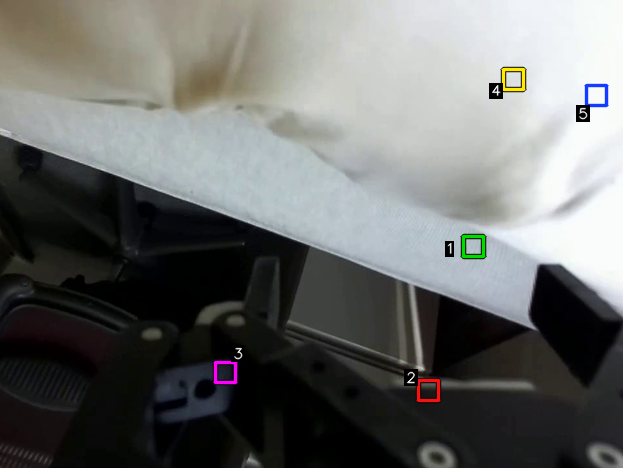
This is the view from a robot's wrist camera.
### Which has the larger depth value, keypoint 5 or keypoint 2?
Keypoint 5 is further away.

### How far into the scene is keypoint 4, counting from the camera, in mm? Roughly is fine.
I'd estimate 246 millimeters.

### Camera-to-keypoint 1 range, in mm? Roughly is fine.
About 366 millimeters.

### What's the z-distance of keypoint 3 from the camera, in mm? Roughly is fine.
Its depth is about 114 millimeters.

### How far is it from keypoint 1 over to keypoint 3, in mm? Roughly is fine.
Best guess: 292 millimeters.

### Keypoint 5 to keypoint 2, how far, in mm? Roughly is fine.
Estimated: 228 millimeters.

